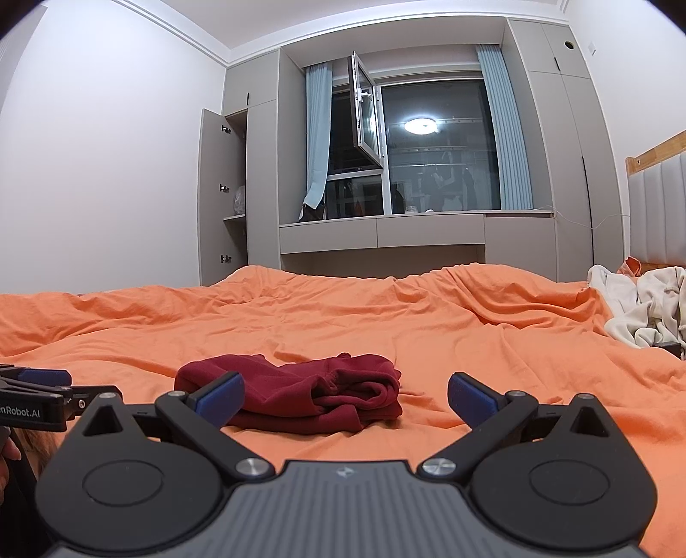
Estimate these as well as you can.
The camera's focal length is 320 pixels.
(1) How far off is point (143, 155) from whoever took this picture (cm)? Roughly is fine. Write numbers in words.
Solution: one hundred fifty-eight centimetres
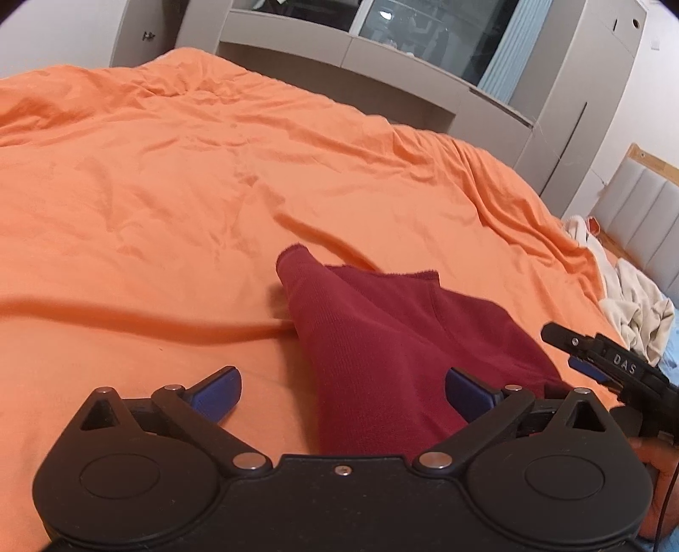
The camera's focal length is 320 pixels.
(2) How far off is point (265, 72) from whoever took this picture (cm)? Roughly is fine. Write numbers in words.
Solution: one hundred forty-seven centimetres
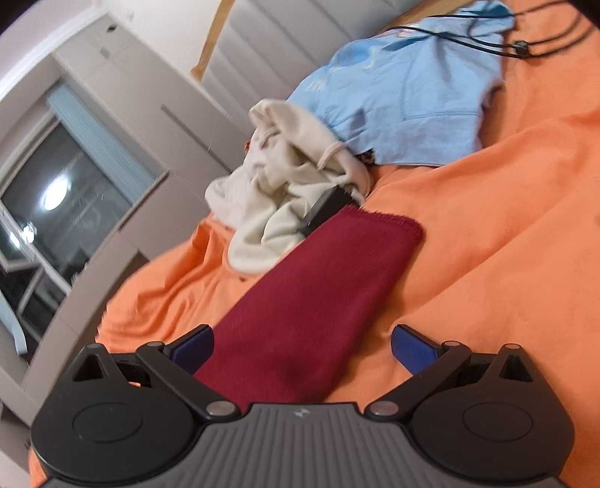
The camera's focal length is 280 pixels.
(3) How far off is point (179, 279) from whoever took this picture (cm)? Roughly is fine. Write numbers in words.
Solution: fifty-seven centimetres
